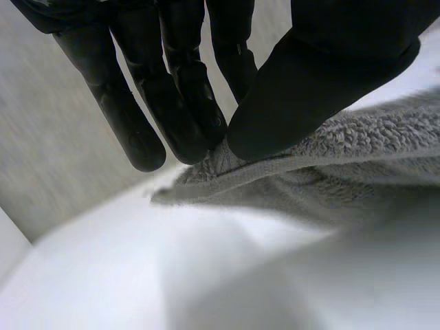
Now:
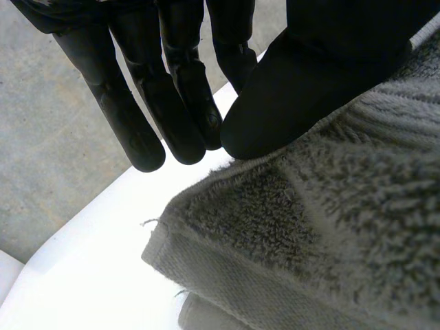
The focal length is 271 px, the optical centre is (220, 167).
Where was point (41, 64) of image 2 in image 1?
[88, 100]
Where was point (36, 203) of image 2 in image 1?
[53, 198]
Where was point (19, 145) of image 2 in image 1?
[54, 153]
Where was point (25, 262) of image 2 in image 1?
[34, 244]
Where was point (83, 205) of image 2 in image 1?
[87, 208]
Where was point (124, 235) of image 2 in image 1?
[116, 238]
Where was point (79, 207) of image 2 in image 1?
[84, 208]
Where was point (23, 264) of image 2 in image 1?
[31, 245]
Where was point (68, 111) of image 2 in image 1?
[96, 136]
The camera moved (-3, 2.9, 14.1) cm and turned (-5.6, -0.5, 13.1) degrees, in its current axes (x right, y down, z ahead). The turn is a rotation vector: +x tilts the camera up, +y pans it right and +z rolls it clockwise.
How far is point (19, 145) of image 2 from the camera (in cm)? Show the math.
In image 1: (54, 153)
Lens distortion: small
Corrected for the turn = (54, 153) rotated by (5.6, 0.5, -13.1) degrees = (55, 164)
Disparity in x = 55 - 19 = 36 px
Pixels from centre = 55 - 220 = -165 px
Depth = (focal length * move right - pixels from centre * move ahead) / disparity = (271 * (-3) - (-165) * 14.1) / 36 = (-813 - (-2326.5)) / 36 = 1513.5 / 36 = 42.0 cm
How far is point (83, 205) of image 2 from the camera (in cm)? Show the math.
In image 1: (87, 208)
Lens distortion: small
Corrected for the turn = (87, 208) rotated by (5.6, 0.5, -13.1) degrees = (101, 209)
Disparity in x = 101 - 83 = 18 px
Pixels from centre = 101 - 220 = -119 px
Depth = (focal length * move right - pixels from centre * move ahead) / disparity = (271 * (-3) - (-119) * 14.1) / 18 = (-813 - (-1677.9)) / 18 = 864.9 / 18 = 48.0 cm
